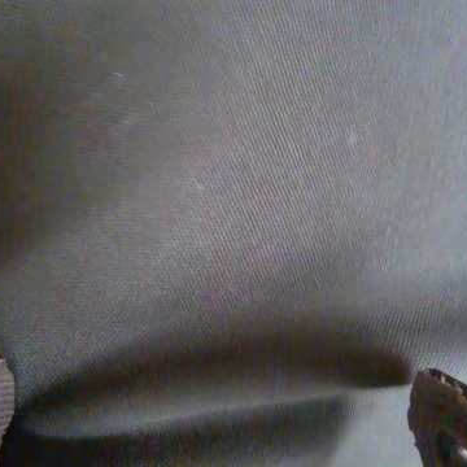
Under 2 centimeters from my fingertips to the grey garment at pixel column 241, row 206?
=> No
